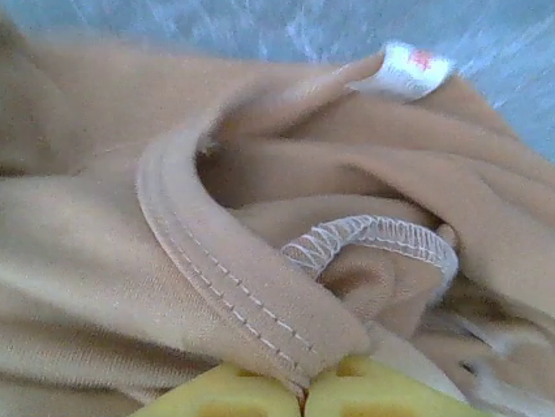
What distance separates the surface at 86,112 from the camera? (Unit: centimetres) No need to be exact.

18 centimetres

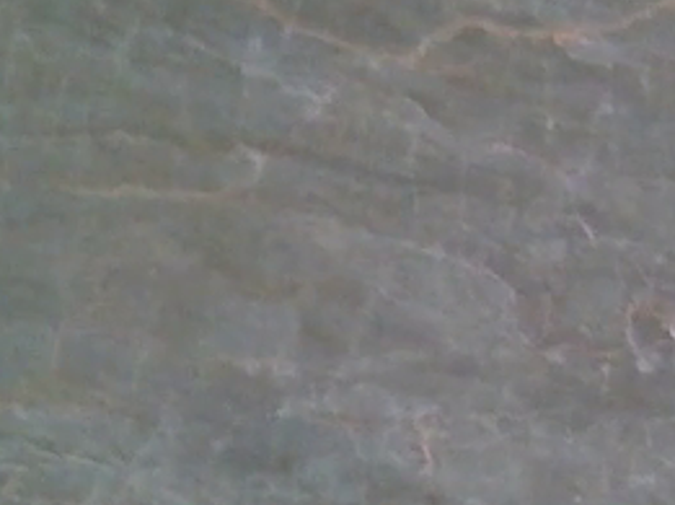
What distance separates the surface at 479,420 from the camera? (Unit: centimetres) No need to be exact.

33 centimetres

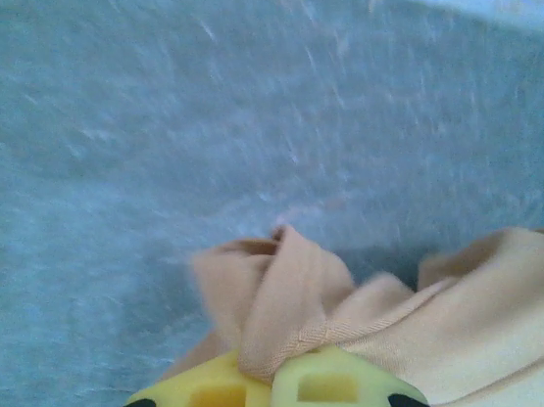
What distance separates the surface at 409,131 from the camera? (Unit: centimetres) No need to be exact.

41 centimetres

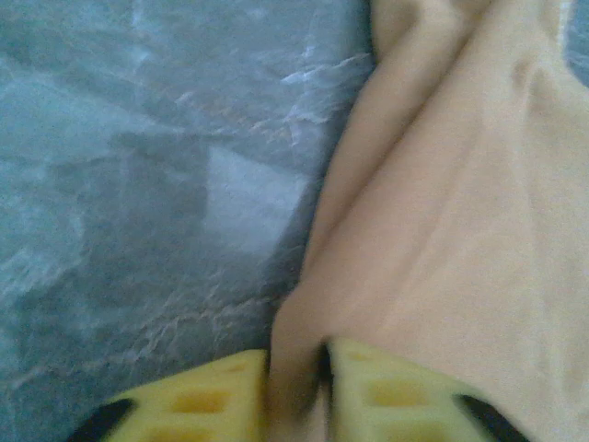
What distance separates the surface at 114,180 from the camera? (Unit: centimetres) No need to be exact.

8 centimetres

